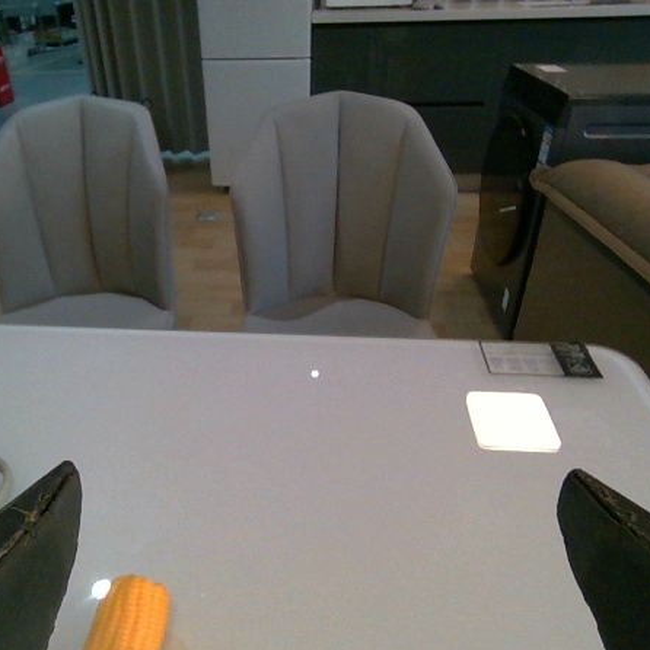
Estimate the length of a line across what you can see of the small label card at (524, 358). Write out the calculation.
True size: about 13.9 cm
Opposite edges: (484, 358), (592, 360)
Size in the image = sqrt((592 - 484)^2 + (360 - 358)^2) = 108 px
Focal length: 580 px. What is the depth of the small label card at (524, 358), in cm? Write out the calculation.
Distance = focal length * true size / size in the image = 580 * 13.9 / 108 = 74.6 cm
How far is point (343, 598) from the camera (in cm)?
46.4
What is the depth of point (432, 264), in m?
1.169
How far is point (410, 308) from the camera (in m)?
1.251
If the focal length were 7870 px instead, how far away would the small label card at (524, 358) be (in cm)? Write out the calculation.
Distance = focal length * true size / size in the image = 7870 * 13.9 / 108 = 1012.9 cm
